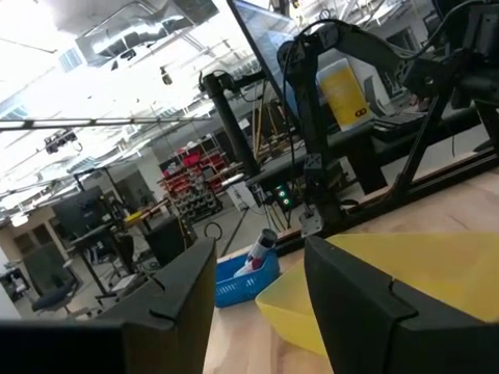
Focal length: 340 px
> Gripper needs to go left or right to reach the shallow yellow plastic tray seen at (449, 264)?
right
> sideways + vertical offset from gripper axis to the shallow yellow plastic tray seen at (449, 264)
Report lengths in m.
0.254 right and 0.168 down
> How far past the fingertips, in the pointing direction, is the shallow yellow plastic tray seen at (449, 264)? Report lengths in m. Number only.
0.254
